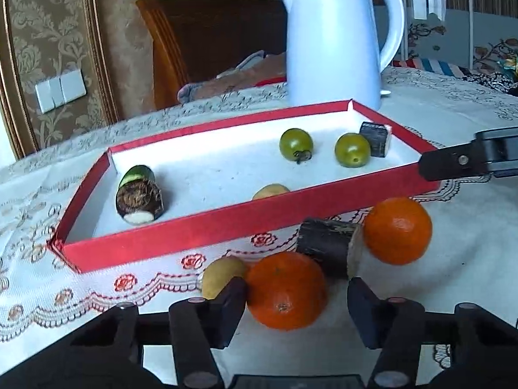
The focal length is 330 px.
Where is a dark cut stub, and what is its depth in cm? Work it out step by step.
Position in the image: (331, 246)
Edge pixels: (297, 242), (359, 252)
Span in the image = √((359 − 297)² + (252 − 242)²) = 63 px
Actual span ≈ 3.7 cm
Depth = focal length × actual span ÷ span in the image = 330 × 3.7 ÷ 63 = 19.4 cm
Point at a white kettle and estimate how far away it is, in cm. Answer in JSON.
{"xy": [334, 35], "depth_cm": 41.6}
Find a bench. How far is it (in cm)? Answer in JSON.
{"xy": [495, 231], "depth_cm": 21.3}
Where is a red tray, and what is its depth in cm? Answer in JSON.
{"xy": [230, 233], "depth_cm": 23.0}
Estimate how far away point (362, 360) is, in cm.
14.5
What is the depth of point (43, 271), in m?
0.211
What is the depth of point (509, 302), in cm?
15.4
